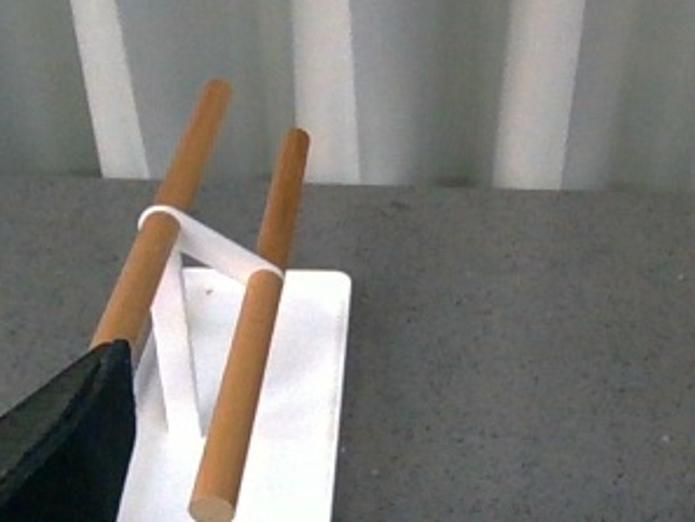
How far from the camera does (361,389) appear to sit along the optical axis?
0.503 metres

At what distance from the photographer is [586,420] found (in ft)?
1.583

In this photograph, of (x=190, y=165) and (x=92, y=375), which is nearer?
(x=92, y=375)

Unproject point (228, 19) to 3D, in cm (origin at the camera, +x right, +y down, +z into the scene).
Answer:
(-8.3, -16.9, 65.0)

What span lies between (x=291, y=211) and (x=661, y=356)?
23.0cm

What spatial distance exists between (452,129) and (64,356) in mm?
318

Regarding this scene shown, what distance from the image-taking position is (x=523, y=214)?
641 mm

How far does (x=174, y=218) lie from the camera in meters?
0.382

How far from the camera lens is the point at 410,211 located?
645 mm

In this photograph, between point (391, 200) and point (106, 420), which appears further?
point (391, 200)

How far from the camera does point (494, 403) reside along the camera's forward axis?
1.618 feet

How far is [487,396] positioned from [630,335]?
10.0cm

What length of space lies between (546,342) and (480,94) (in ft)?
0.699

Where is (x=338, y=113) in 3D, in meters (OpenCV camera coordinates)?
(-0.006, -0.101, 0.637)

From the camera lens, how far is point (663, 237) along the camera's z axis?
0.618 metres

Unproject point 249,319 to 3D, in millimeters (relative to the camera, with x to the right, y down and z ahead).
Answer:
(-38, 23, 380)

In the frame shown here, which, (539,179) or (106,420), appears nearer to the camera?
(106,420)

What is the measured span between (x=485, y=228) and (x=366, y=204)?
3.38 inches

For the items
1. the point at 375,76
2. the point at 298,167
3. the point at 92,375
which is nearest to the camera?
the point at 92,375

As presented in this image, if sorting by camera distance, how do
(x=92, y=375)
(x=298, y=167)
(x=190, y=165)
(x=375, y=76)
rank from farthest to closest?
(x=375, y=76) → (x=298, y=167) → (x=190, y=165) → (x=92, y=375)

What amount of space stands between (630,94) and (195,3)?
1.015ft

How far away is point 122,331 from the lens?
1.115 feet

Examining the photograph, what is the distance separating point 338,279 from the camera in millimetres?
571
